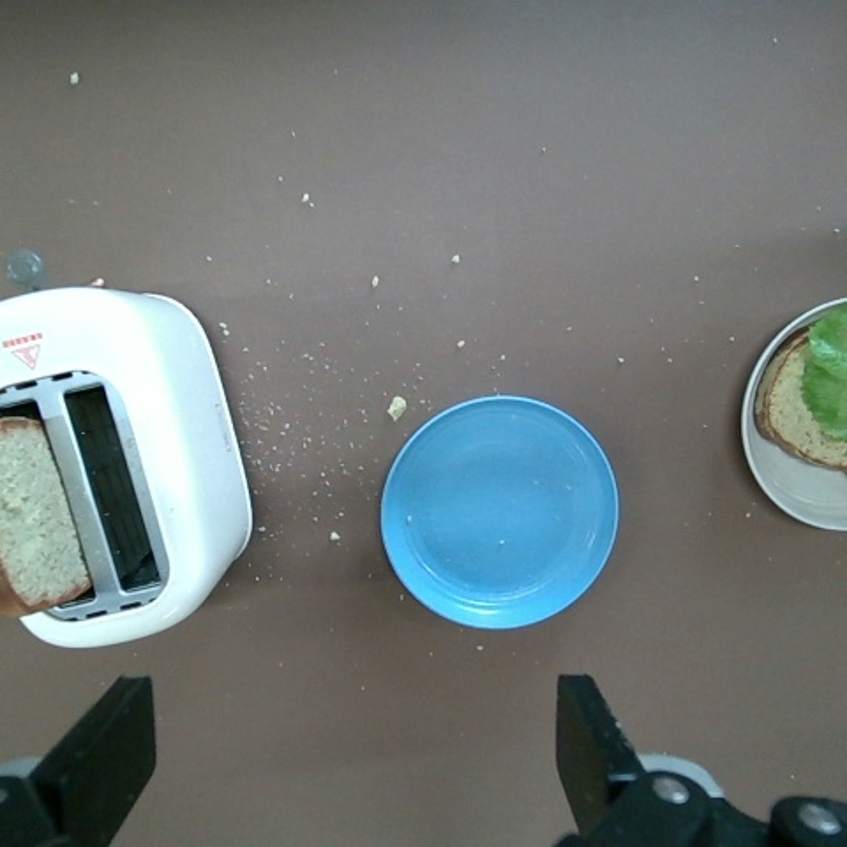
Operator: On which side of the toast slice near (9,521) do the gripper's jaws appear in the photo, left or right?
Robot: Right
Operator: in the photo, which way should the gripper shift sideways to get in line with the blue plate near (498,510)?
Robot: Right
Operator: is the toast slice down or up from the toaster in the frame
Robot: Down
